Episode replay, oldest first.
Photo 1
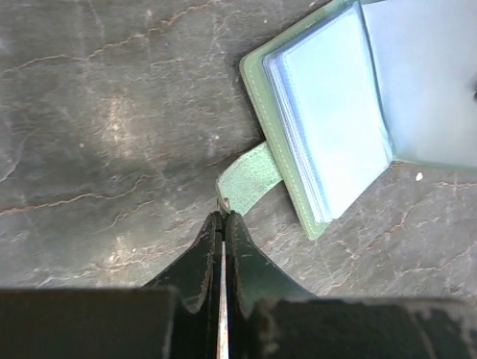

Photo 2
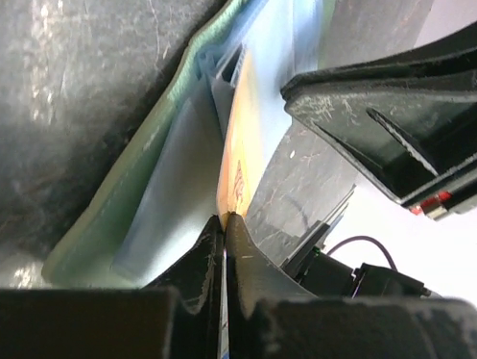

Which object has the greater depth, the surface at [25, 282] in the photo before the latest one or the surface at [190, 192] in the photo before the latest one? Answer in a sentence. Of the surface at [25, 282] in the photo before the latest one and the surface at [190, 192] in the photo before the latest one, the camera is farther from the surface at [190, 192] in the photo before the latest one.
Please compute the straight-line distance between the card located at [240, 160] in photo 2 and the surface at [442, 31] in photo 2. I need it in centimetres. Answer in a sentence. The vector from the card located at [240, 160] in photo 2 to the surface at [442, 31] in photo 2 has a length of 62.4 cm.
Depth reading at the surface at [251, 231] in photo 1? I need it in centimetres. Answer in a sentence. The distance between the camera and the surface at [251, 231] in photo 1 comes out to 19.3 cm.
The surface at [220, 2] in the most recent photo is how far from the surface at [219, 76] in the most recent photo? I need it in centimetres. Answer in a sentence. The straight-line distance between the surface at [219, 76] in the most recent photo and the surface at [220, 2] in the most recent photo is 2.3 cm.
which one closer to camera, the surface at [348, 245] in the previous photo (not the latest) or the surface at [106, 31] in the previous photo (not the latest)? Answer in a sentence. Out of the surface at [348, 245] in the previous photo (not the latest) and the surface at [106, 31] in the previous photo (not the latest), closest to the camera is the surface at [106, 31] in the previous photo (not the latest).
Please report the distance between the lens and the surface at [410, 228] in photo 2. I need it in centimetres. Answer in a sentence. The surface at [410, 228] in photo 2 sits 73.2 cm from the camera.
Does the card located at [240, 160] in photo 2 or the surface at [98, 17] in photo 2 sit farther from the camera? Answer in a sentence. Of the pair the card located at [240, 160] in photo 2 and the surface at [98, 17] in photo 2, the one farther out is the card located at [240, 160] in photo 2.
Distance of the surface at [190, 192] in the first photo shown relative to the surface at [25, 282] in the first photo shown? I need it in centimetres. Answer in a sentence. From the surface at [25, 282] in the first photo shown to the surface at [190, 192] in the first photo shown it is 7.3 cm.
